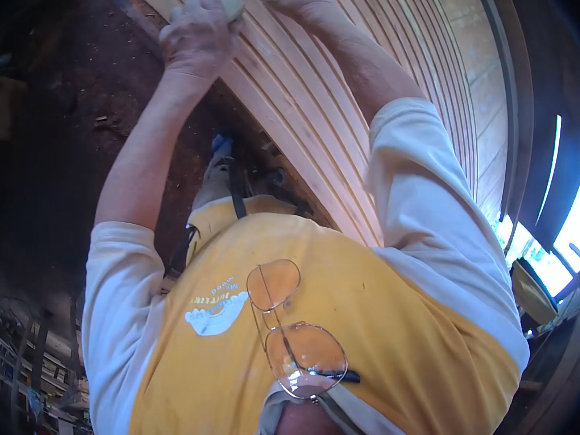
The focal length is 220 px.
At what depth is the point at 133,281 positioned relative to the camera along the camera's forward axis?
19.2 cm

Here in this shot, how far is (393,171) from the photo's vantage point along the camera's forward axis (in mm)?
221

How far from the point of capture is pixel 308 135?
38.2 cm

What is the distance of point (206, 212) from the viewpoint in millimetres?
483

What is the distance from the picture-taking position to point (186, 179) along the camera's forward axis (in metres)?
1.122

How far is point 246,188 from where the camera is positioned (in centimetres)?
66.3

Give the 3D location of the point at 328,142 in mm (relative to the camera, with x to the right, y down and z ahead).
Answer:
(74, -142, 401)

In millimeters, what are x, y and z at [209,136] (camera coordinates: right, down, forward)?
(-421, -429, 1071)

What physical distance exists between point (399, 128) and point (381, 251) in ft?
0.431

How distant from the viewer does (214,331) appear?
0.552 ft

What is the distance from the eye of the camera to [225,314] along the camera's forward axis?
0.184 meters

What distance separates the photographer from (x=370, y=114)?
0.236m

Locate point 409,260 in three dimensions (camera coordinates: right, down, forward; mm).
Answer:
(108, 39, 178)
